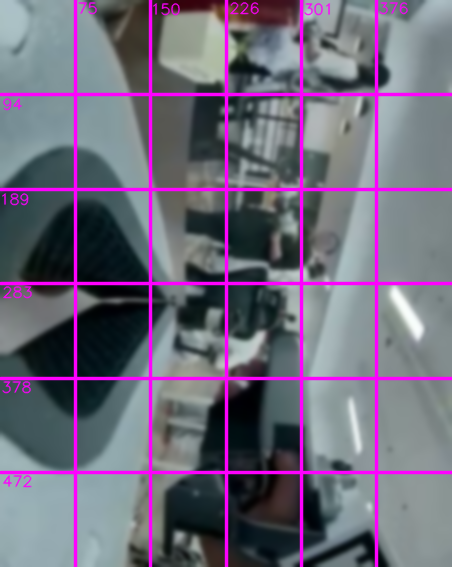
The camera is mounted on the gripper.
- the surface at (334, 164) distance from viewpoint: 14.4 ft
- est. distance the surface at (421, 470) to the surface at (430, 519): 2.4 ft
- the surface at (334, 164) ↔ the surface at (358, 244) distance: 5.2 ft
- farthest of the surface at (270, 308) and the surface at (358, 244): The surface at (358, 244)
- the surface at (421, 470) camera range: 8.3 ft
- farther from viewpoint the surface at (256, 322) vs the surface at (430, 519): The surface at (430, 519)
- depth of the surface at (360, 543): 0.3 ft
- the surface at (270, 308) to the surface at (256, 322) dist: 0.4 ft
